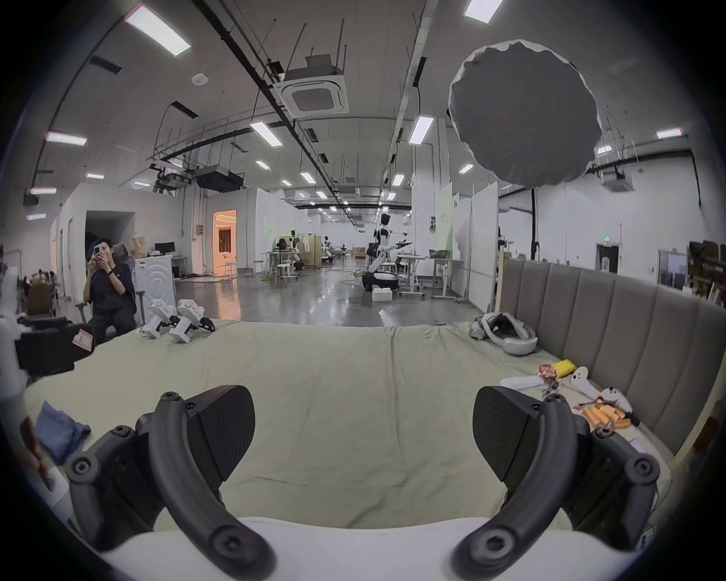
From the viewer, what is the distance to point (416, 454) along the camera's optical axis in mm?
322

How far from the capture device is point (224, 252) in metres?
6.405

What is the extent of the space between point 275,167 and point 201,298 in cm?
534.6

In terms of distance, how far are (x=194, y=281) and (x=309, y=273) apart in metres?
3.649

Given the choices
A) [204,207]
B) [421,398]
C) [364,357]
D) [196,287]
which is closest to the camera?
[421,398]

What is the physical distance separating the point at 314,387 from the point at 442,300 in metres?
3.479

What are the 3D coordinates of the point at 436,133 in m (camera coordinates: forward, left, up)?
(5.153, -2.231, 4.787)

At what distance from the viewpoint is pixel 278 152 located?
5.858 meters

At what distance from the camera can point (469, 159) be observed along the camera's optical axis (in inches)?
223.65

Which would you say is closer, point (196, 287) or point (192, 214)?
point (196, 287)

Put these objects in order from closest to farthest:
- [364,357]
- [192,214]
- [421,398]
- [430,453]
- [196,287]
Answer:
[430,453]
[421,398]
[364,357]
[196,287]
[192,214]

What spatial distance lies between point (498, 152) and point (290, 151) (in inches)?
277.34

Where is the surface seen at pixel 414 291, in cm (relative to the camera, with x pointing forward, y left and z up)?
(408.6, -98.9, -1.3)

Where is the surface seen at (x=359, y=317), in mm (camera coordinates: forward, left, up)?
(2808, 52, -351)

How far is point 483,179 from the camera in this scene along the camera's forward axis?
598.8 cm

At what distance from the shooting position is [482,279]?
2.756 meters

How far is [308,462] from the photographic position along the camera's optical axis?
0.300 m

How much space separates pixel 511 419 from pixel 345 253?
7.059 meters

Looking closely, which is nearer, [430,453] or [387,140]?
[430,453]

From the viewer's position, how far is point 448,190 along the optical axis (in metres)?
3.504

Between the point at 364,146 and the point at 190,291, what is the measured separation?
672.4 cm

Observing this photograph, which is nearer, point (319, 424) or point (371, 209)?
point (319, 424)

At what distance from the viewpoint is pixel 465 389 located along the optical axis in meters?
0.512
